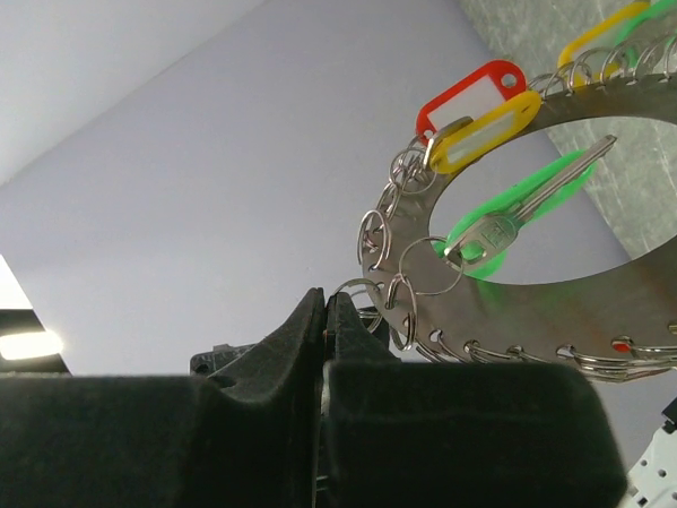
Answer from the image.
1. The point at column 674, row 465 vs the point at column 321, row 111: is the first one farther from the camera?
nope
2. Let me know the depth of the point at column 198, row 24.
roughly 28.0 in
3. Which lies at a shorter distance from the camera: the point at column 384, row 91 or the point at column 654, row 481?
the point at column 654, row 481
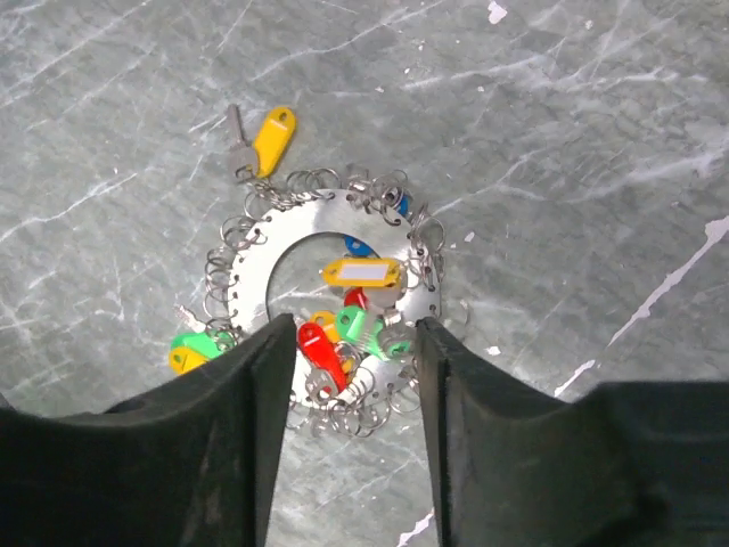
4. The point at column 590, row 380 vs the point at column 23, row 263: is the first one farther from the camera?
nope
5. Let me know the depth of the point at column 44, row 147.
roughly 13.0 in
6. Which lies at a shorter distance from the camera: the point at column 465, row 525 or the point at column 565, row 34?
the point at column 465, row 525
